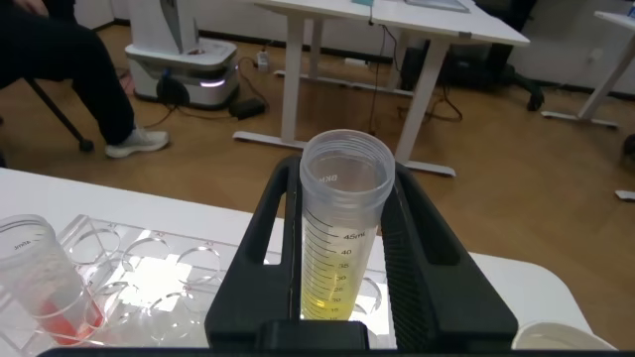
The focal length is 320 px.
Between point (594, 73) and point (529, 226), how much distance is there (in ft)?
7.70

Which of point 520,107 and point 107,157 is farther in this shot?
point 520,107

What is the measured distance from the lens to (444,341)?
0.07 metres

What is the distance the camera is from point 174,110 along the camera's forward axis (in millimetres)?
1901

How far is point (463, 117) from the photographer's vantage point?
2249 millimetres

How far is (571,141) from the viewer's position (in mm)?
2139

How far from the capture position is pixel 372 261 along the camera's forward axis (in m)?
0.32

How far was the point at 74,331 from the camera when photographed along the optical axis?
0.20m

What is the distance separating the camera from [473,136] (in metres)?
2.05

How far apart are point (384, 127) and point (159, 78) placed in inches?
54.16

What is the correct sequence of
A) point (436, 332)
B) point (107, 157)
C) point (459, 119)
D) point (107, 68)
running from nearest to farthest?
point (436, 332) < point (107, 68) < point (107, 157) < point (459, 119)

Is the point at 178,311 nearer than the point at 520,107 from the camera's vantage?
Yes

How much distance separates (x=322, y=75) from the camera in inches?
101.85

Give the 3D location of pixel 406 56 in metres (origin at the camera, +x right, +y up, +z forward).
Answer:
(0.725, 0.998, 2.539)

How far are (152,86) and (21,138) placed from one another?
0.68 metres

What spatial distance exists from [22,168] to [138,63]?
0.81 metres

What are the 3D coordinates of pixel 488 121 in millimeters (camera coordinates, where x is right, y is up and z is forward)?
(1213, 423, 2233)

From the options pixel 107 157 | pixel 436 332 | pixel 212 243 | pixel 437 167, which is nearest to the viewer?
pixel 436 332

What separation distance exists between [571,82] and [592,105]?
2.515 ft

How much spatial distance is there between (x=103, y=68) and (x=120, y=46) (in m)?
1.69

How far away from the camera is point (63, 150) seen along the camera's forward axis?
1506 mm

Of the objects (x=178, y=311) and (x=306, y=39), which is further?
(x=306, y=39)

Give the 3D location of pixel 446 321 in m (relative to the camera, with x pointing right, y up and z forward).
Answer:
(0.031, -0.033, 0.076)
